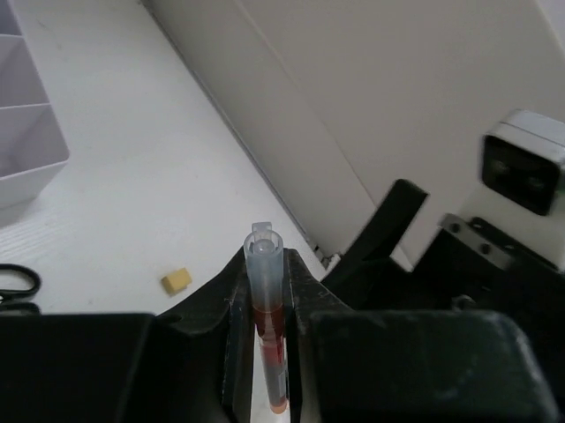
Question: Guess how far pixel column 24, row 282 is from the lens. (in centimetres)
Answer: approximately 30.7 cm

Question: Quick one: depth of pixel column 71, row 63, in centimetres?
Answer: approximately 46.5 cm

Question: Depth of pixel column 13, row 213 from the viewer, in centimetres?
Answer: approximately 32.6 cm

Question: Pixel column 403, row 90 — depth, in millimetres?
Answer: approximately 656 mm

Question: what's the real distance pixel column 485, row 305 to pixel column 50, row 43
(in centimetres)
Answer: approximately 57.0 cm

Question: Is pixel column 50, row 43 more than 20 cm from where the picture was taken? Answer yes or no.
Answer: yes

